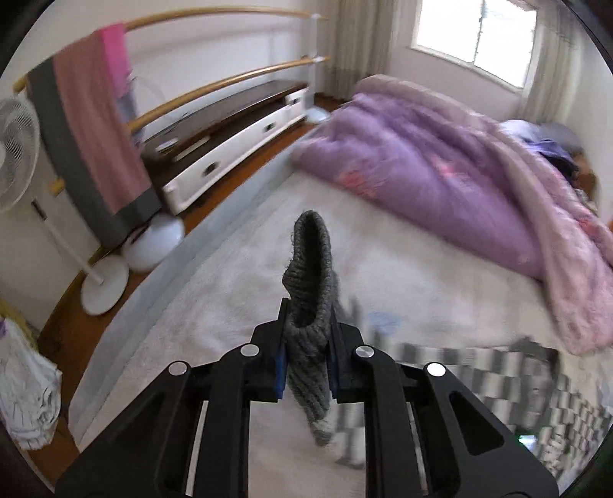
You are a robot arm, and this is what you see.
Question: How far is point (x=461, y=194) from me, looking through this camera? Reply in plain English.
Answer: Measured from the camera, point (x=461, y=194) is 0.500 m away.

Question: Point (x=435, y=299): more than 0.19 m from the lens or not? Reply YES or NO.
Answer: YES

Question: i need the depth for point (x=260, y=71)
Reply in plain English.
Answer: Measured from the camera, point (x=260, y=71) is 1.203 m away.

